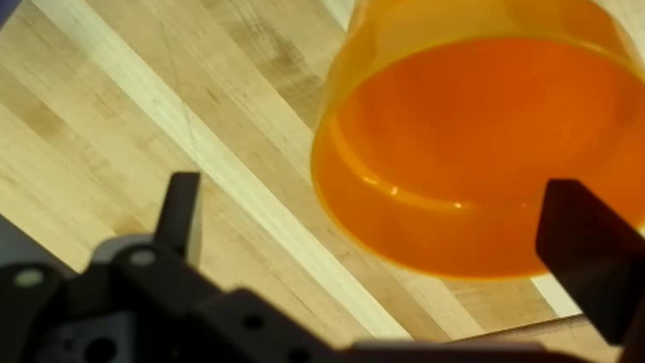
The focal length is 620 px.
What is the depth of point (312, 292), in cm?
46.9
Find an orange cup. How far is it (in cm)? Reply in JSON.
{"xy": [491, 92], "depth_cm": 21.0}
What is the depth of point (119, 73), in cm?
36.0
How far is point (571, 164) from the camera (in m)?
0.19
